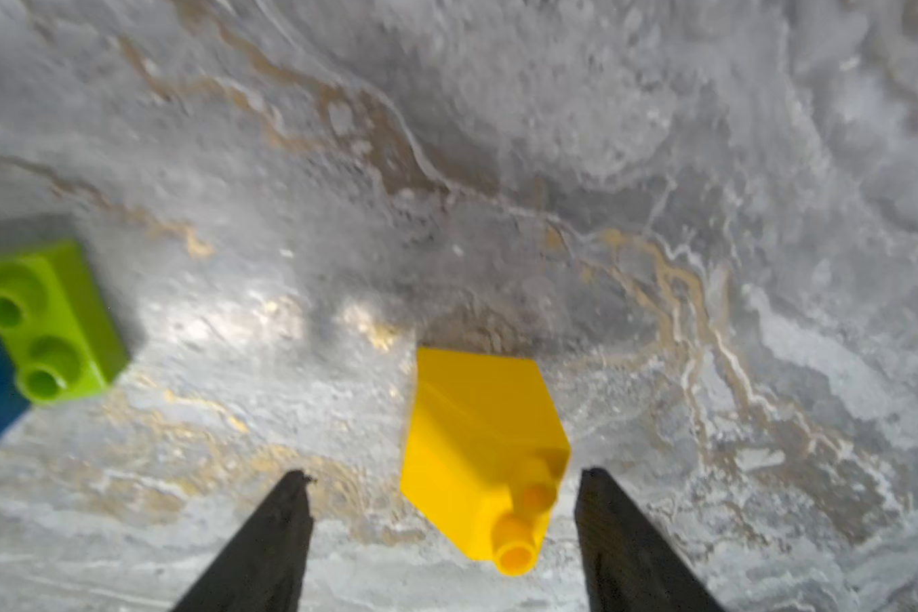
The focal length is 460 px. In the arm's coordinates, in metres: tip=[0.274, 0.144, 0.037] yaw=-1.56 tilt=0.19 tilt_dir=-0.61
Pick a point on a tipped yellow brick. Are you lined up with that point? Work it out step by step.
Tipped yellow brick: pixel (480, 440)
Where the gripper would land: (452, 498)
Error right in the image: about 0.005 m
Error up in the image: about 0.013 m
Image right, in the arm's axes = (cos(yaw), sin(yaw)) = (cos(-1.56), sin(-1.56)) = (0.011, -1.000)
Image up, in the arm's axes = (-sin(yaw), cos(yaw)) = (1.000, 0.011)
Move = error right * image right + error up * image up = 0.005 * (0.011, -1.000) + 0.013 * (1.000, 0.011) = (0.013, -0.005) m
Goal = tip + move = (0.274, 0.144) + (0.013, -0.005) = (0.287, 0.139) m
Distance to move = sqrt(0.013^2 + (-0.005)^2) = 0.014 m
Lined up (within 0.02 m)? 0.014 < 0.02, so yes
